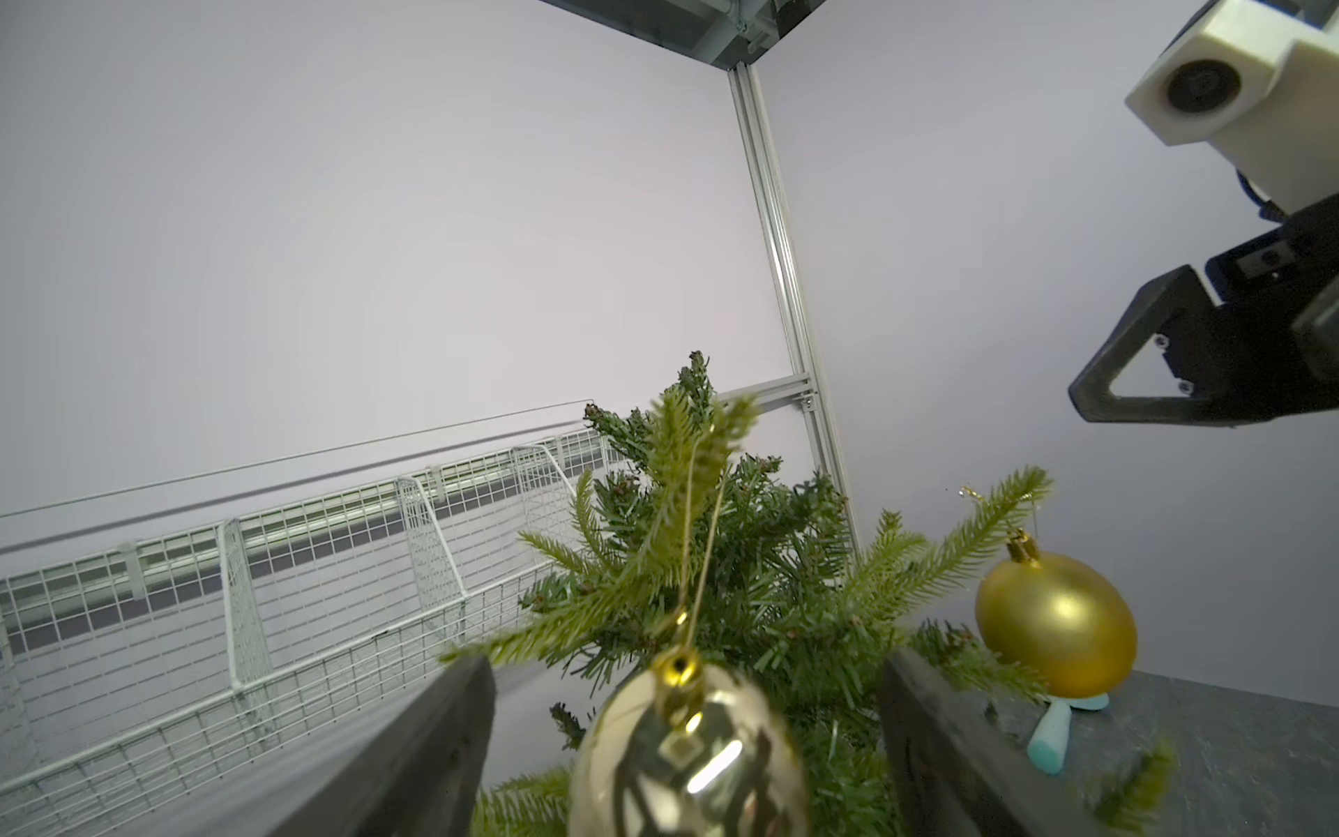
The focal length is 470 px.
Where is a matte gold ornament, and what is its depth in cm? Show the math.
Location: (1053, 614)
Opposite edges: (1026, 665), (1095, 571)
Span in pixels = √((1095 - 1026)² + (665 - 571)²) = 117 px
Physical span ≈ 5.0 cm
Distance from the camera = focal length · physical span / span in pixels = 470 · 5.0 / 117 = 20.1 cm
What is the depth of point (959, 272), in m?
0.65
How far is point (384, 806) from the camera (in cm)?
6.3
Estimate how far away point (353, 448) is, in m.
0.42
